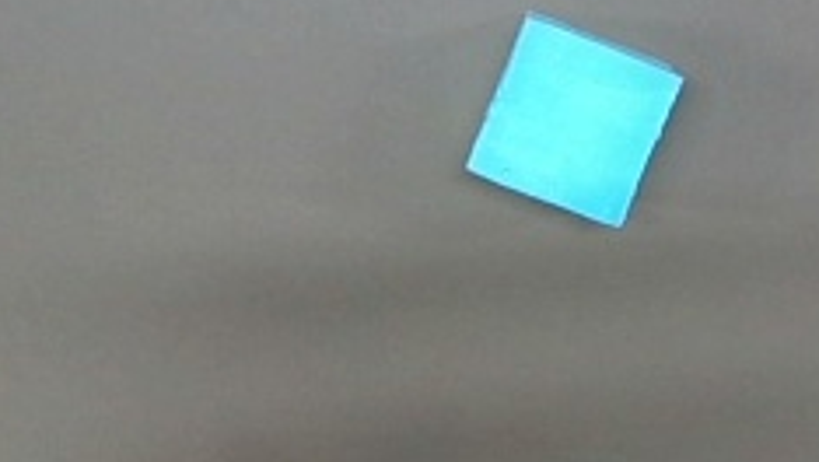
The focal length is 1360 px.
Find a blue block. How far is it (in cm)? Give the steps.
Location: (579, 106)
Endpoints: (542, 202), (606, 42)
Size in pixels = √((606 - 542)² + (202 - 42)²) = 172 px
Real size ≈ 6.2 cm
Depth = focal length × real size / size in pixels = 1360 × 6.2 / 172 = 49.0 cm
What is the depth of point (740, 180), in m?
0.554
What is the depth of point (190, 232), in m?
0.556
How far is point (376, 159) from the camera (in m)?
0.551
